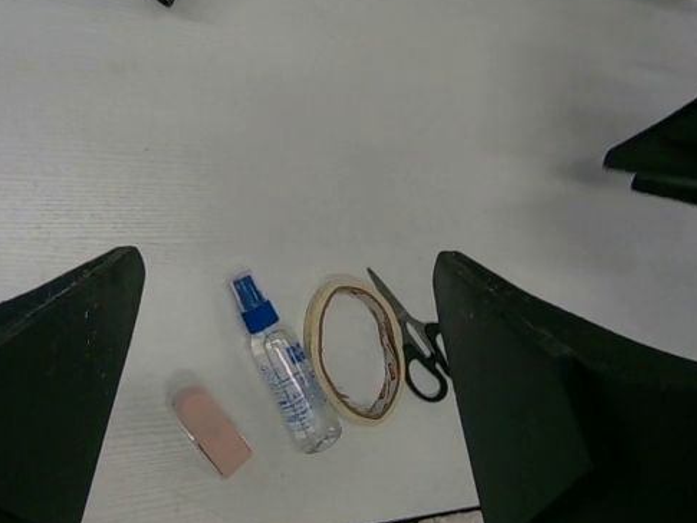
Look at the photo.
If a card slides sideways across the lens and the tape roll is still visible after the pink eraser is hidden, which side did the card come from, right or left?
Left
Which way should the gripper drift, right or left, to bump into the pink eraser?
Left
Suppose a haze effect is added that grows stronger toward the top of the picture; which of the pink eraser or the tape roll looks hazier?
The tape roll
